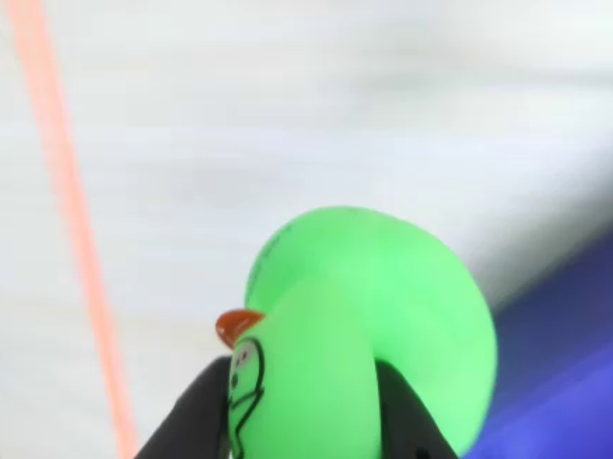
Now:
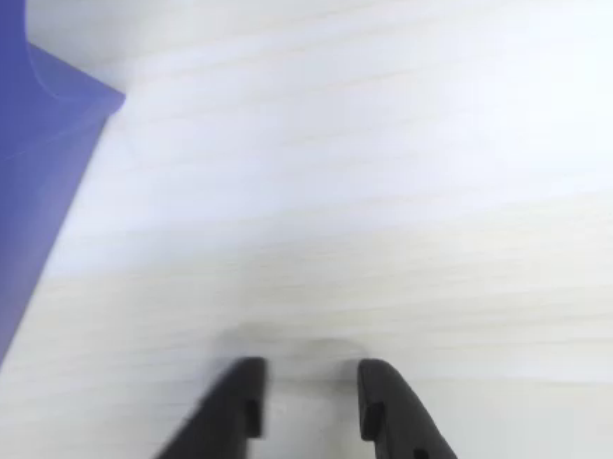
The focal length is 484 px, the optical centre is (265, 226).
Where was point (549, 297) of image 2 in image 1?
out of view
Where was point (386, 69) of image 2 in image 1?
out of view
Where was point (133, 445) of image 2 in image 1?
out of view
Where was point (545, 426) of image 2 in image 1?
out of view
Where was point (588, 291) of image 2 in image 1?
out of view
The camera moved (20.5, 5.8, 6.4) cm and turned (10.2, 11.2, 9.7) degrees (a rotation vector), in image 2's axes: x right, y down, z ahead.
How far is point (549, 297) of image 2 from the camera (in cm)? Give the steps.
In image 1: out of view, so can't triangulate
Depth by eye ~ 10.7 cm
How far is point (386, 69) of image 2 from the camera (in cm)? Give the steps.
In image 1: out of view, so can't triangulate
Depth by eye ~ 11.3 cm
